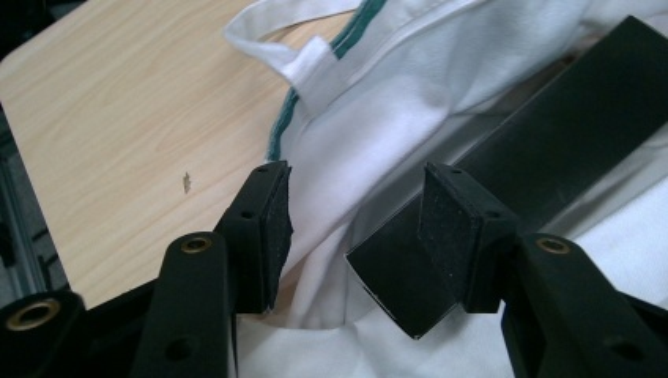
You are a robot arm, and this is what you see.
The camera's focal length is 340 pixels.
Please determine whether point (125, 158) is closer to the camera than point (437, 82).
No
Is point (400, 243) in front of point (71, 257), as seen from the camera?
Yes
How far from the camera would you say point (408, 112) is (millimeters)? Roughly is fine. Number only.
188
